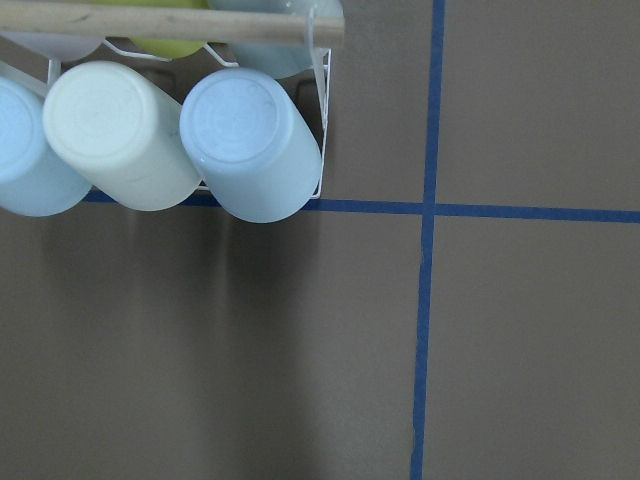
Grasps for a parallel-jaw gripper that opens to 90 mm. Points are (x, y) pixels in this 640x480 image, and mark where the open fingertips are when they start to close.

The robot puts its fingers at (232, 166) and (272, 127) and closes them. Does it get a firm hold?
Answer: No

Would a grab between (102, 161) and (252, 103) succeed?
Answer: No

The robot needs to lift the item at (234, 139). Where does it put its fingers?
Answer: [[196, 201], [312, 97]]

